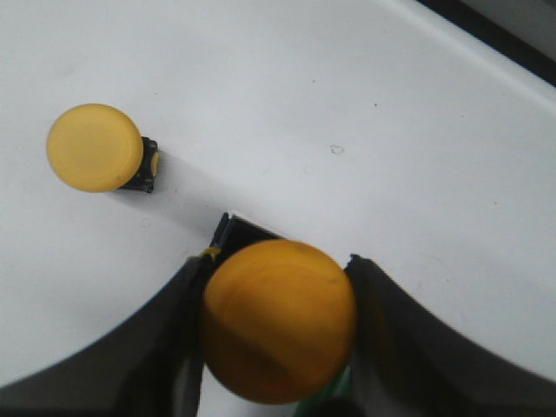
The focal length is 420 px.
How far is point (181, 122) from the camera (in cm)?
26.1
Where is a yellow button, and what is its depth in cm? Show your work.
Location: (95, 143)
Edge pixels: (95, 104), (95, 191)
Size in the image = 191 - 104 = 87 px
Actual size ~ 3.7 cm
Distance = focal length * actual size / size in the image = 420 * 3.7 / 87 = 17.9 cm
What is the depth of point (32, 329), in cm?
23.9
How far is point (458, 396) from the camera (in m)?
0.06
